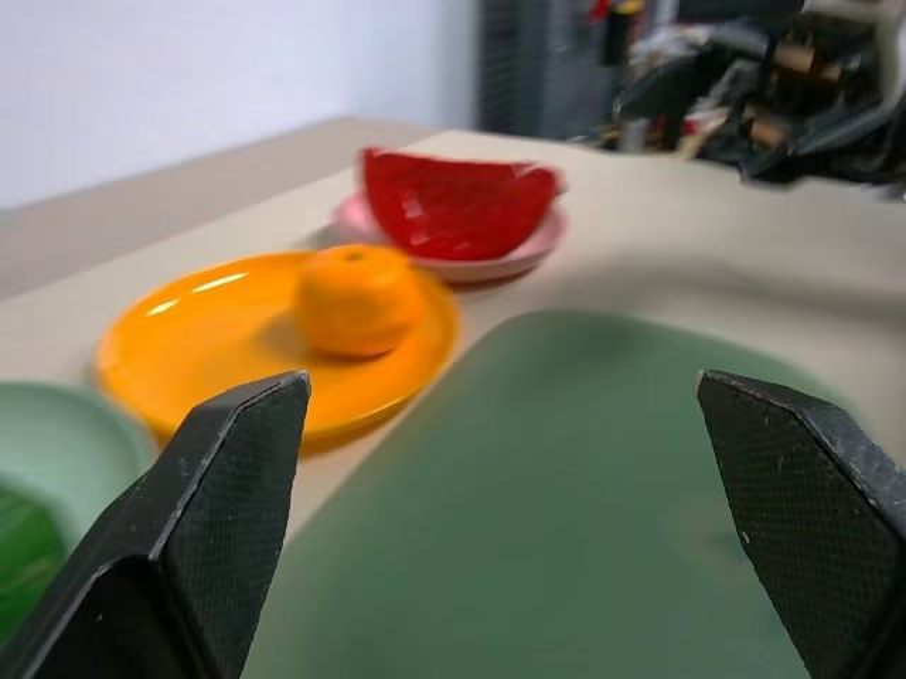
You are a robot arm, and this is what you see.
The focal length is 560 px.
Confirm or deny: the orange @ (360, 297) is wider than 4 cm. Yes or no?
yes

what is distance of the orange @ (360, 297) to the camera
29.9 cm

